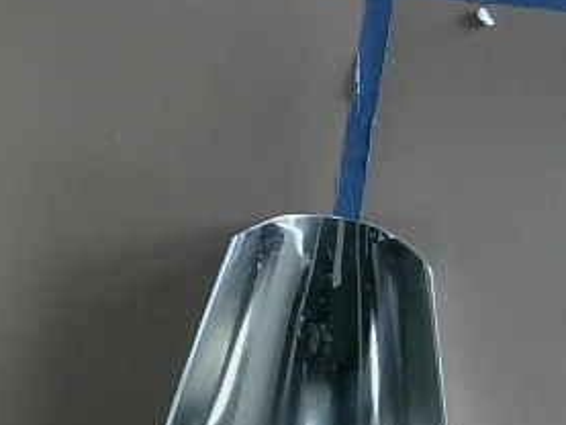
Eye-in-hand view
depth at the spot at (x=407, y=178):
0.345m.
est. distance the spot at (x=407, y=178) to the spot at (x=370, y=56):
0.047m.
distance from camera to the spot at (x=399, y=387):
0.323m.
range to the spot at (x=127, y=142):
0.354m.
